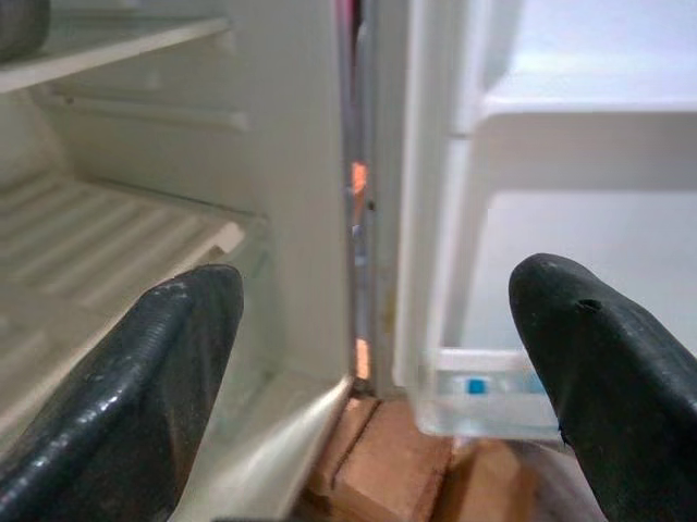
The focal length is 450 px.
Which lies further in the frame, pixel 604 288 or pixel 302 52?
pixel 302 52

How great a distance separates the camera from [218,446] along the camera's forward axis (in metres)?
0.502

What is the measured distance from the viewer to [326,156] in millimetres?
348

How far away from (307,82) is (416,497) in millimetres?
459

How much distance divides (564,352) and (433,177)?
21.6 centimetres

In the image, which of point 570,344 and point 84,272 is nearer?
point 570,344

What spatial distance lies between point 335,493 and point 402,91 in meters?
0.458

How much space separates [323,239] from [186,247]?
12.3 cm

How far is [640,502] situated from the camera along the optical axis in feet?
0.211

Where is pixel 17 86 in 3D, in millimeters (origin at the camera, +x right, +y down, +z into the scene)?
(-177, -92, 235)

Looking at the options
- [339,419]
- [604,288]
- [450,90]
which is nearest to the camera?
[604,288]

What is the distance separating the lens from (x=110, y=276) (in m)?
0.363

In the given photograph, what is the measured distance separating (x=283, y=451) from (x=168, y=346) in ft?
1.603

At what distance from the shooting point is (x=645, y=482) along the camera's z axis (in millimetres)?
64

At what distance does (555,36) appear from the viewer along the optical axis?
27.8 cm

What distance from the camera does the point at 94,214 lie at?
433 mm

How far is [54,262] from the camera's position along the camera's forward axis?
376mm

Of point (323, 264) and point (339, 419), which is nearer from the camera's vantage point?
point (323, 264)

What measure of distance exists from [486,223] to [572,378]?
0.302m

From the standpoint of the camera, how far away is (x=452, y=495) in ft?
2.134

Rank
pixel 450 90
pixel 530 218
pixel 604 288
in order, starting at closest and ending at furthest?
pixel 604 288 → pixel 450 90 → pixel 530 218

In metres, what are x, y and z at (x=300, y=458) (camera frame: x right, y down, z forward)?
(-0.059, 0.225, 0.501)

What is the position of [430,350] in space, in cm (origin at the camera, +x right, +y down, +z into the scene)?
(6.4, 7.5, 36.6)
